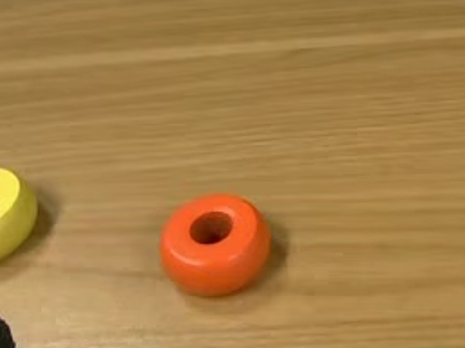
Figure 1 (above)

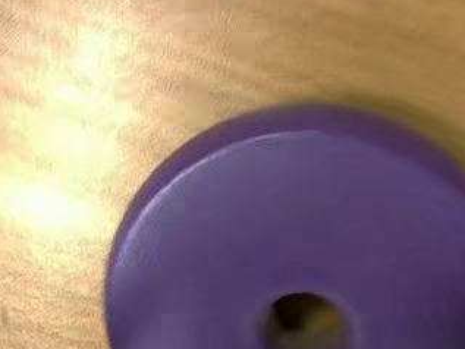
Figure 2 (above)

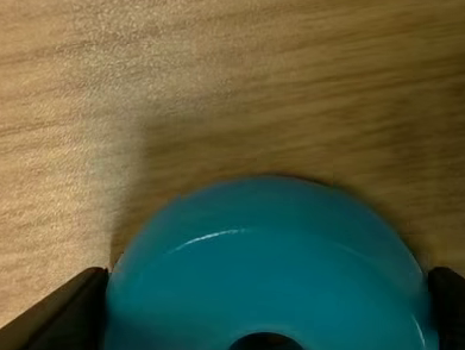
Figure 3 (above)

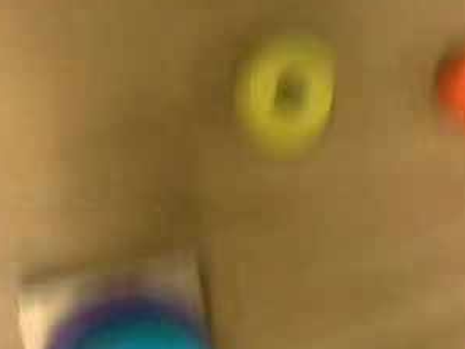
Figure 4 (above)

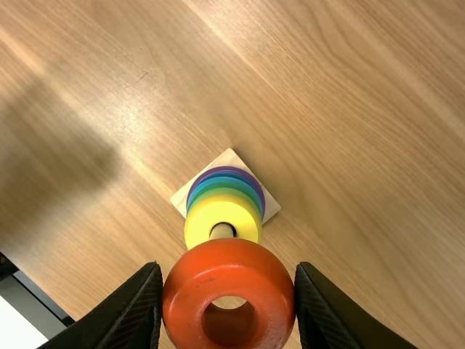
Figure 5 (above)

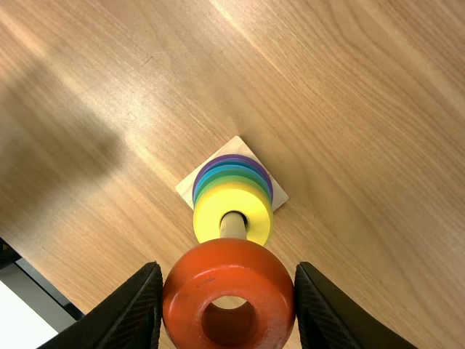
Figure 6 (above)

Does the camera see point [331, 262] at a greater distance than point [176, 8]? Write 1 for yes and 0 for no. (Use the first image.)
0

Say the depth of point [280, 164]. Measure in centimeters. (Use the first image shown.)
33.7 centimetres.

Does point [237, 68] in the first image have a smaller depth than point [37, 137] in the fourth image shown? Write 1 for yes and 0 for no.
0

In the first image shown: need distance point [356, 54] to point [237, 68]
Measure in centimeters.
6.9 centimetres.

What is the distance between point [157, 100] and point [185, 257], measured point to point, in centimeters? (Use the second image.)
3.4 centimetres.

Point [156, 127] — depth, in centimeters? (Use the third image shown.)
9.0 centimetres.

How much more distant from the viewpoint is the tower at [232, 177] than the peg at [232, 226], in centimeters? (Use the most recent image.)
3.8 centimetres.

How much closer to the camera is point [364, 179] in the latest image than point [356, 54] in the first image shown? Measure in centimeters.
8.8 centimetres.

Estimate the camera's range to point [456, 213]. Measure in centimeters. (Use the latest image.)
30.9 centimetres.

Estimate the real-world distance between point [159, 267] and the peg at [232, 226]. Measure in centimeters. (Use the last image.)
6.2 centimetres.

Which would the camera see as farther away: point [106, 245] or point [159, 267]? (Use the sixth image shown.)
Point [106, 245].

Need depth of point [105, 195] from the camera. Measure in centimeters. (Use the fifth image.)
31.0 centimetres.

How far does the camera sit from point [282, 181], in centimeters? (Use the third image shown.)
8.4 centimetres.

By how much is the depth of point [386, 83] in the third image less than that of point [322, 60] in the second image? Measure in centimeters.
2.5 centimetres.

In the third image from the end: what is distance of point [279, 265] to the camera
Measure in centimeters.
32.3 centimetres.

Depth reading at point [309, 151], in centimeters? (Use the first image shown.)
33.9 centimetres.

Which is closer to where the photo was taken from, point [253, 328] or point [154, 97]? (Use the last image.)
Point [253, 328].

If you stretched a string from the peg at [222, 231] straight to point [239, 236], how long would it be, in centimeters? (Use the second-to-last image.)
1.3 centimetres.

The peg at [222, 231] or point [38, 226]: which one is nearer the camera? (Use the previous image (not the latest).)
The peg at [222, 231].

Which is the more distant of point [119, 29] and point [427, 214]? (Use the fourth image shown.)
Point [427, 214].

